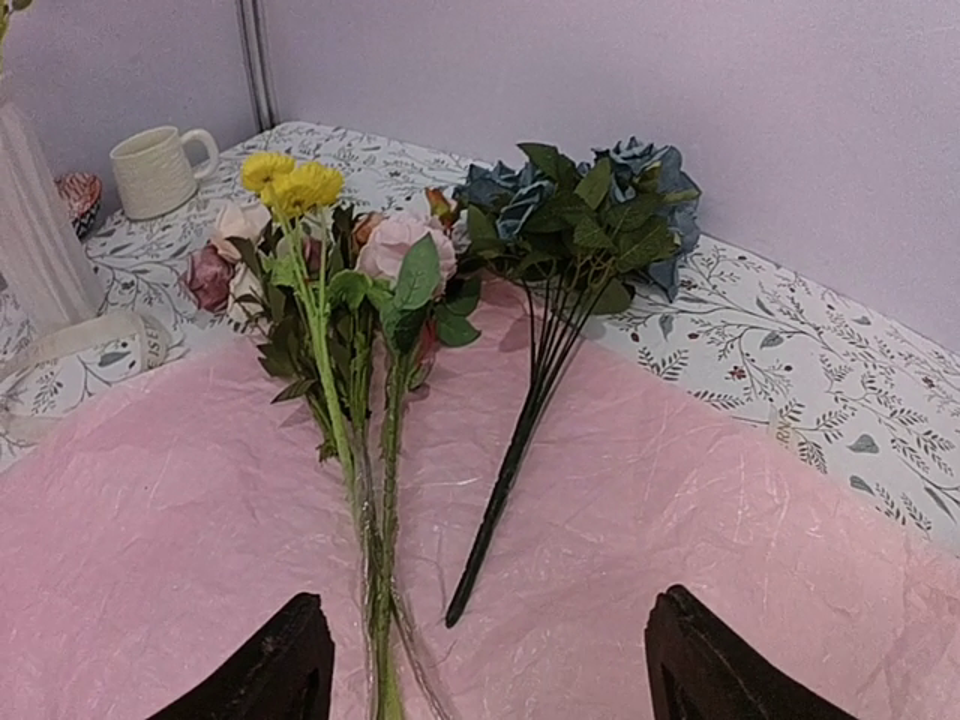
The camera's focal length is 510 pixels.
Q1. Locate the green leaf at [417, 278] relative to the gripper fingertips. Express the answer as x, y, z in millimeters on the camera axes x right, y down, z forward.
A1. (-43, -104, 236)

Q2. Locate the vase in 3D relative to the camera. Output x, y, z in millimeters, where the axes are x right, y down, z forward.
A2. (-366, -76, 314)

